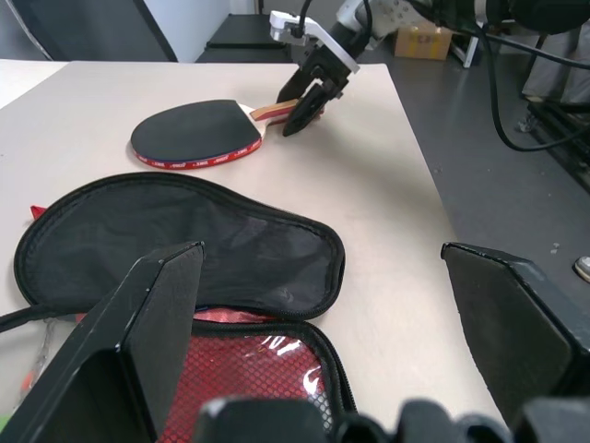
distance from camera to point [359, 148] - 17.4 inches
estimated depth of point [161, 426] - 2.7 inches
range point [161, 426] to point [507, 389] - 2.7 inches
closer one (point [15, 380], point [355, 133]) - point [15, 380]
